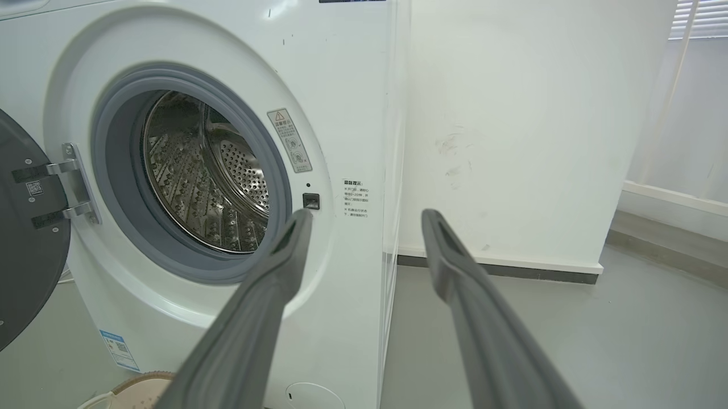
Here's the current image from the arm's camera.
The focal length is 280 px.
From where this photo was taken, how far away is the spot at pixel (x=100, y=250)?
49.7 cm
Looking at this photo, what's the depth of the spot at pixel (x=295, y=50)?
29.5 cm
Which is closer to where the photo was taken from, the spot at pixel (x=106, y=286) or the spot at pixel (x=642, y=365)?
the spot at pixel (x=106, y=286)
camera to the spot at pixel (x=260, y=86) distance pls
33.3 cm
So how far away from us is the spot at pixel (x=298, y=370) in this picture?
48.9 cm
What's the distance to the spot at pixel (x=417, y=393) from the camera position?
61.2 cm
